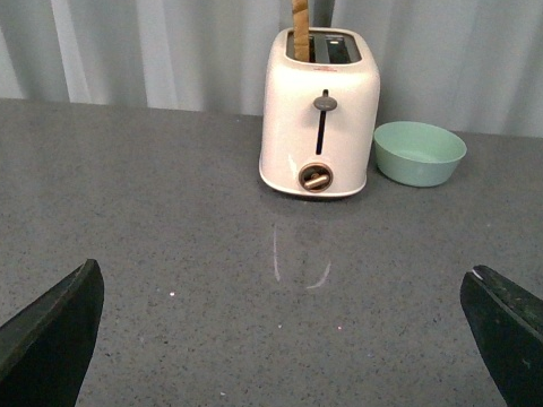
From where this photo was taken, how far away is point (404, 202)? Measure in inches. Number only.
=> 22.5
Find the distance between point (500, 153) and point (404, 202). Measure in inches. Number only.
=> 9.1
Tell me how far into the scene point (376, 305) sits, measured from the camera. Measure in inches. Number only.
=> 16.8
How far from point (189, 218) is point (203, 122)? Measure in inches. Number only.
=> 10.8
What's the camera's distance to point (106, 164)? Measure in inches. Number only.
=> 24.4
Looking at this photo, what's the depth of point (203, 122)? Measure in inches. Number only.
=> 29.5
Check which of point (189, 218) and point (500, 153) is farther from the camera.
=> point (500, 153)
